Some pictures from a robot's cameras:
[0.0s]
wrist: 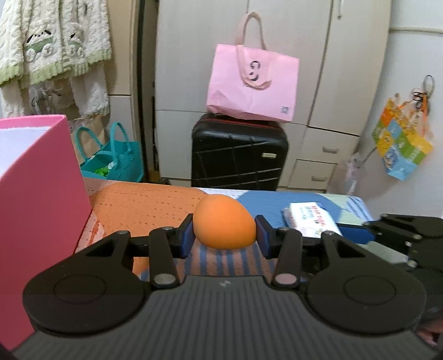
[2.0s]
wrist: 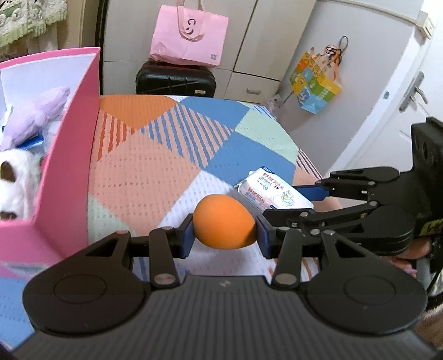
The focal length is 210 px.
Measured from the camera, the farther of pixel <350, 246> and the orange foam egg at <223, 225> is the orange foam egg at <223, 225>.
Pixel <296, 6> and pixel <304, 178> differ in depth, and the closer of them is pixel <304, 178>.
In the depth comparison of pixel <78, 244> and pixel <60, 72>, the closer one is pixel <78, 244>.
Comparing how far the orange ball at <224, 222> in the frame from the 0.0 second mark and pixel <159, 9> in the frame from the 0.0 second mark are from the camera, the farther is pixel <159, 9> in the frame from the 0.0 second mark.
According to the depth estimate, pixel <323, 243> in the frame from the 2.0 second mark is 85mm from the camera.
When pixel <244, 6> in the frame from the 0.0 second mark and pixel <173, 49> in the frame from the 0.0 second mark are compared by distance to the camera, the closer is pixel <244, 6> in the frame from the 0.0 second mark.
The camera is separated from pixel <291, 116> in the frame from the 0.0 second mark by 686mm.
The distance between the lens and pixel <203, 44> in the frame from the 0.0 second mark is 685mm.
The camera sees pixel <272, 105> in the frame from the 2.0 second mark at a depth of 1187mm.
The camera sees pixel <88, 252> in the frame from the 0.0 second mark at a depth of 67mm.
